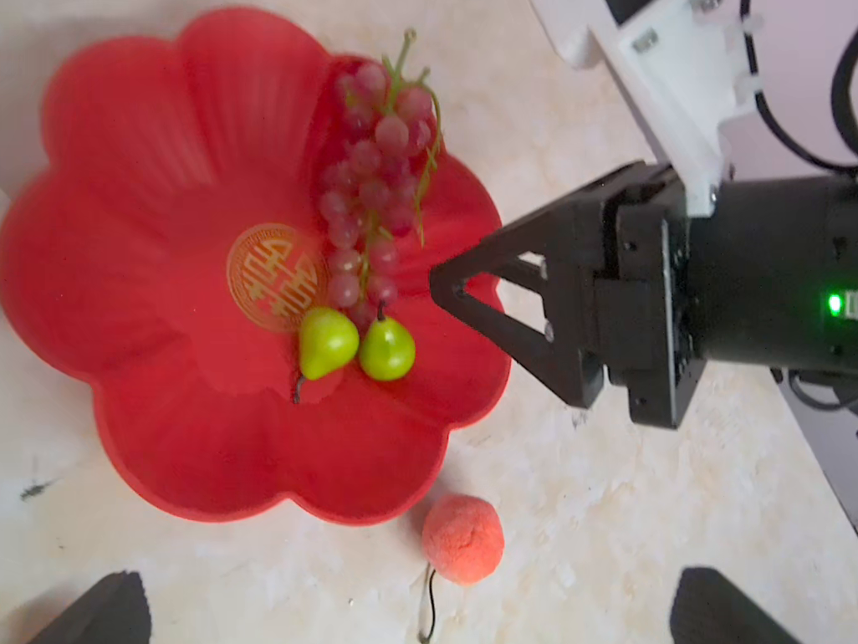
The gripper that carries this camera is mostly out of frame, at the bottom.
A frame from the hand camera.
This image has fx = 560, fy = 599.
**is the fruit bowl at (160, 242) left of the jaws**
yes

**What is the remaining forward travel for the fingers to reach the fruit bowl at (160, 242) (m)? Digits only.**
0.207

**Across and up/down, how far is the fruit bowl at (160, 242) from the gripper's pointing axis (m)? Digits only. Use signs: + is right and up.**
(-0.123, -0.023)

